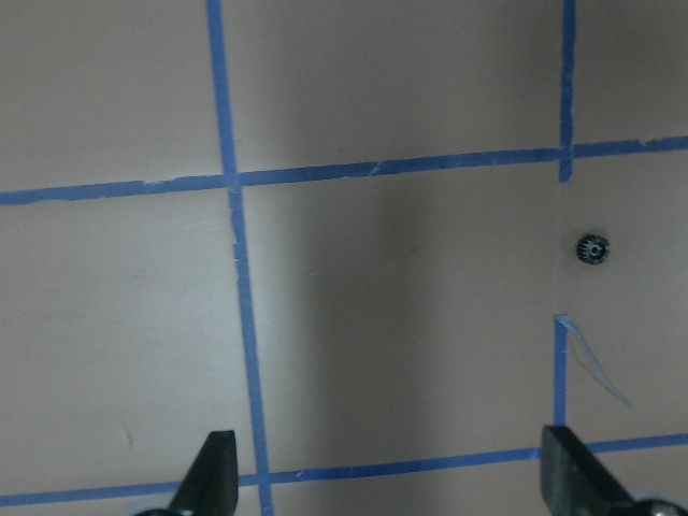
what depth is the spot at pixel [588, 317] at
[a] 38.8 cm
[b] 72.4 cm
[a]
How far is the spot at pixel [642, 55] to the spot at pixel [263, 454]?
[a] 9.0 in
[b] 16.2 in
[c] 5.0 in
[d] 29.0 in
[b]
